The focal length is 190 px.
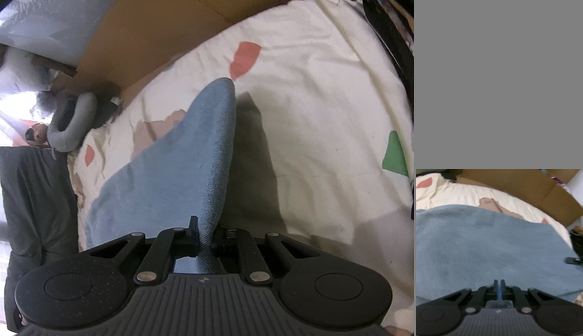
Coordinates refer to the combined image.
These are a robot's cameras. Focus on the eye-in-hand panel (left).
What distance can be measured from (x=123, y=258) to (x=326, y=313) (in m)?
0.07

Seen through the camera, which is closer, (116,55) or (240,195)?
(240,195)

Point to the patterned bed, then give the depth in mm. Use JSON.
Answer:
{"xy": [310, 102], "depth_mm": 175}

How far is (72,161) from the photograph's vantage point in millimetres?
660

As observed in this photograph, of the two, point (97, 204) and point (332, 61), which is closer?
point (332, 61)

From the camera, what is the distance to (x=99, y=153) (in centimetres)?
54.5

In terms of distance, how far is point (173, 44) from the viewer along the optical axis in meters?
0.38

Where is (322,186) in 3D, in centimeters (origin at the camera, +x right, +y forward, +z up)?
(10.5, 15.5, -1.0)

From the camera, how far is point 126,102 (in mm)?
594

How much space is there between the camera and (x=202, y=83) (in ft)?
0.99

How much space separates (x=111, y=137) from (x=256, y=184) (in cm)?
50.8

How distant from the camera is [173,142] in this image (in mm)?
251

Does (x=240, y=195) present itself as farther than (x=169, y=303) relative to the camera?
Yes

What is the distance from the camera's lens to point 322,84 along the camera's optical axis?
0.17 metres

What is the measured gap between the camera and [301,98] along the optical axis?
0.18 m

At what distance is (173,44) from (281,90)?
334 mm

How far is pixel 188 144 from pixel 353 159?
0.18 meters

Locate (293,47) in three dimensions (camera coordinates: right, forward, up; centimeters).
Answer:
(11.2, 19.2, 16.8)
